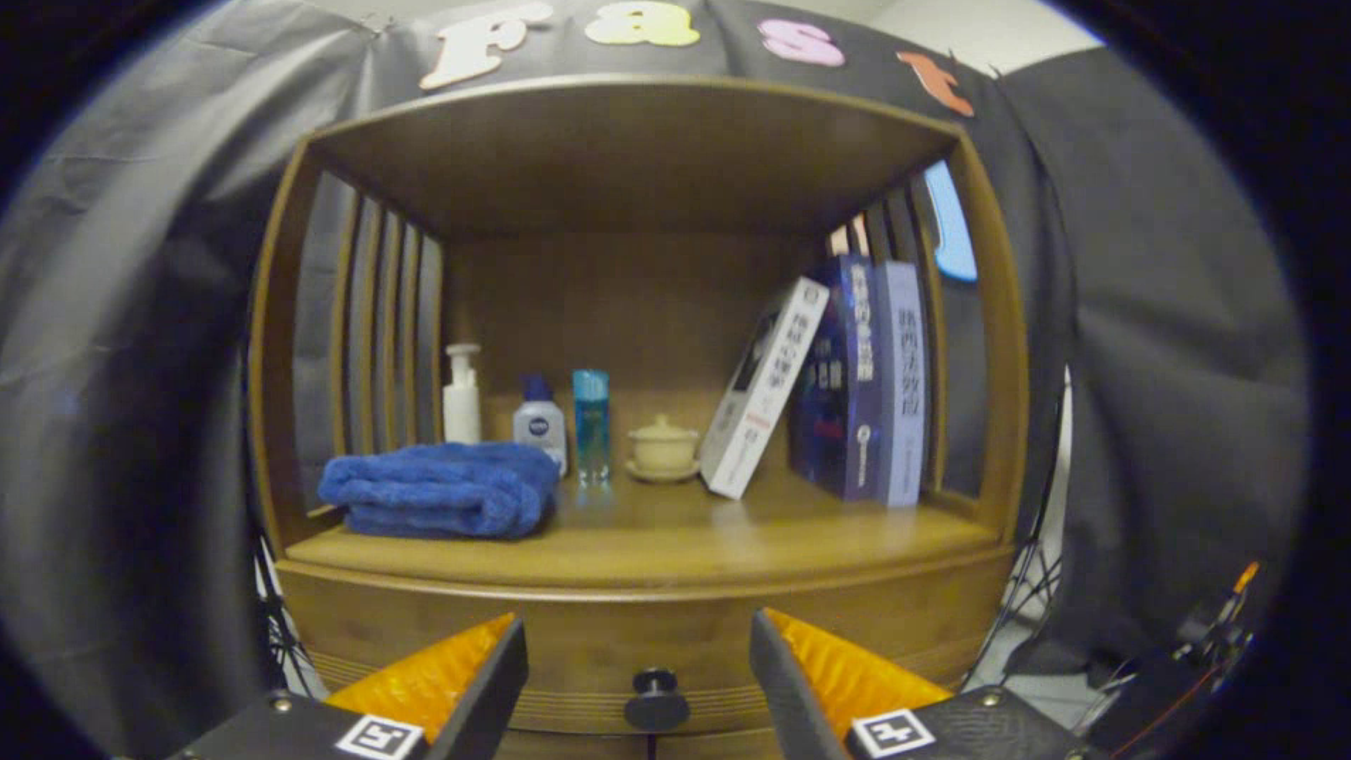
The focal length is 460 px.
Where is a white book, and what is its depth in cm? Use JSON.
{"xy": [764, 390], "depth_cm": 42.1}
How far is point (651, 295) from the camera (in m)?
0.580
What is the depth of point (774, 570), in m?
0.257
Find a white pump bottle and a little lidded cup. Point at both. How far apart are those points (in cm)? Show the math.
White pump bottle: pixel (460, 397), depth ≈ 50.3 cm
Little lidded cup: pixel (665, 447), depth ≈ 49.0 cm
Difference in the image plane ≈ 24.2 cm
Depth difference = 50.3 − 49.0 = 1.3 cm
Straight-line distance = √(difference in the image plane² + depth difference²) = √(24.2² + 1.3²) = 24.2 cm
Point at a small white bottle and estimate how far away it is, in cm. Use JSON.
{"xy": [540, 430], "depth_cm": 52.6}
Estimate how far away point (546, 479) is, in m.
0.369
